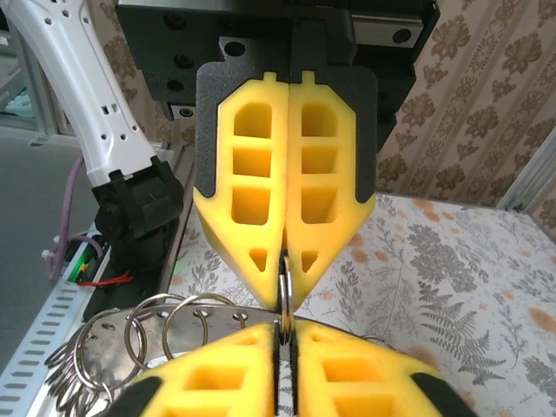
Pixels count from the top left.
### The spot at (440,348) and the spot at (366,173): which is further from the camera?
The spot at (440,348).

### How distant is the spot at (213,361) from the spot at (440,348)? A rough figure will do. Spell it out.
Four hundred fifty-one millimetres.

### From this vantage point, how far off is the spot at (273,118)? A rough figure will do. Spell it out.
Ninety-seven millimetres.

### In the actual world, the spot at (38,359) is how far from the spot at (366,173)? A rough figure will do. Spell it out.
Three hundred ninety-seven millimetres.

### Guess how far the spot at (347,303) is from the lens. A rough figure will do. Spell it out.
Four hundred sixty-three millimetres.

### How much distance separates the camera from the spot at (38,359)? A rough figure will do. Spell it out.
Three hundred thirty-nine millimetres.

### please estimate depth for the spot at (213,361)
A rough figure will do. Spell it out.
Seventy millimetres.

